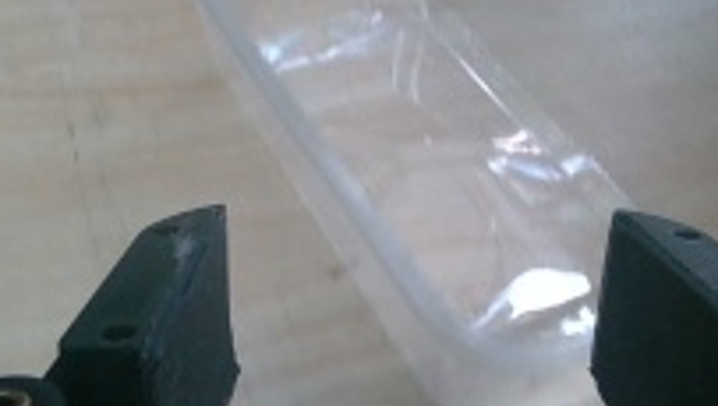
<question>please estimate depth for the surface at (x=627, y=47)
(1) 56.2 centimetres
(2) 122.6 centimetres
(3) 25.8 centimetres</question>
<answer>(3)</answer>
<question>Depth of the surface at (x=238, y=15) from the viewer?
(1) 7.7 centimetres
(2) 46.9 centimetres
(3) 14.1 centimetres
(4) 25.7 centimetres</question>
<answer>(4)</answer>
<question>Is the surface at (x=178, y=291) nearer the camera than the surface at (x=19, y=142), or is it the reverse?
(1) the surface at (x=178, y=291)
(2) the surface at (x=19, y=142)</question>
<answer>(1)</answer>
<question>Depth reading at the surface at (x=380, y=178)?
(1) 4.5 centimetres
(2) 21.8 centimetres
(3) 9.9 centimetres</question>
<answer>(2)</answer>
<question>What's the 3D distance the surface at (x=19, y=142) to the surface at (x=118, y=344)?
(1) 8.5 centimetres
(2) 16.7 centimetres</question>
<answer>(2)</answer>
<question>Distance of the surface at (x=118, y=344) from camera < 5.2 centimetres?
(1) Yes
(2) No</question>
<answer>(2)</answer>
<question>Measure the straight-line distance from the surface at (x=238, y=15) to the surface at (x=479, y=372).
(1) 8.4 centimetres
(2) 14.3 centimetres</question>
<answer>(2)</answer>
